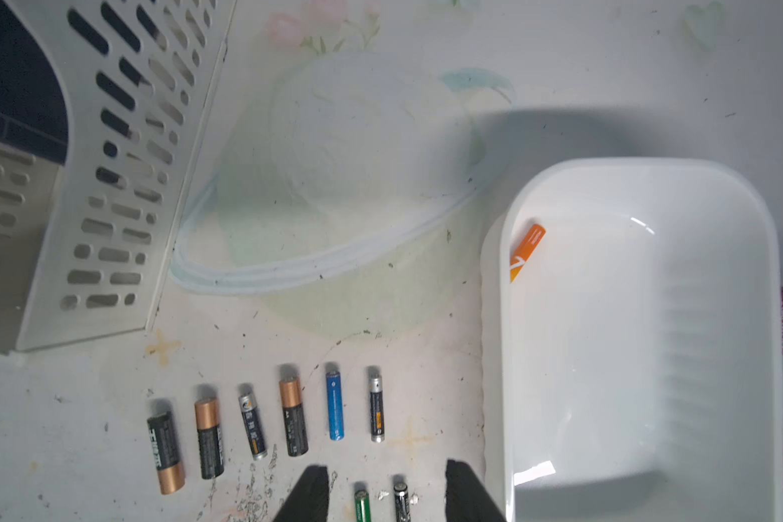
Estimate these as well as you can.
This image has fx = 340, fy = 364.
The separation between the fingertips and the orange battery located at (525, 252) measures 18.4 cm.
